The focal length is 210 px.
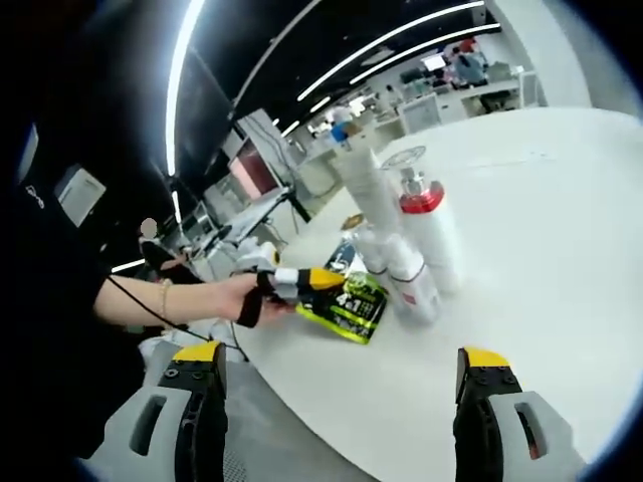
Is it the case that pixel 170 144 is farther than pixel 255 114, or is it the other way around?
pixel 255 114

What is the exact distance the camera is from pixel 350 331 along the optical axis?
0.254m

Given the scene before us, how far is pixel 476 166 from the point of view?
38.9cm

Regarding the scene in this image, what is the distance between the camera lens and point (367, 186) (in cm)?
19.7

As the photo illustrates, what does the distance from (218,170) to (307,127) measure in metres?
2.410

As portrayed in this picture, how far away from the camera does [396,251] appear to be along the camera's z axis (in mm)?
168

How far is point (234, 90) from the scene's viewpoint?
2.729 meters

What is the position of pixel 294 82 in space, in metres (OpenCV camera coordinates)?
(-0.903, -3.787, 3.651)

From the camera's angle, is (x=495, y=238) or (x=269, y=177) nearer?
(x=495, y=238)

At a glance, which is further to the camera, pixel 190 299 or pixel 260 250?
pixel 260 250

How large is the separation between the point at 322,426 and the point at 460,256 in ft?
0.792

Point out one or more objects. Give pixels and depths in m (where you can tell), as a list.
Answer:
- white counter [563, 230]
- green pouch [352, 301]: 0.279 m

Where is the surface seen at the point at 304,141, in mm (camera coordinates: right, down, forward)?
(-750, -2740, 4823)

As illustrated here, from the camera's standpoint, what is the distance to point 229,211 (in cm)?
427.9

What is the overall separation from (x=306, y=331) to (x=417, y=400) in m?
0.203

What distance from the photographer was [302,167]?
3.621m

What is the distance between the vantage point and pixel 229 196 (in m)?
4.168

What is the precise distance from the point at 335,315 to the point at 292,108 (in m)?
5.466
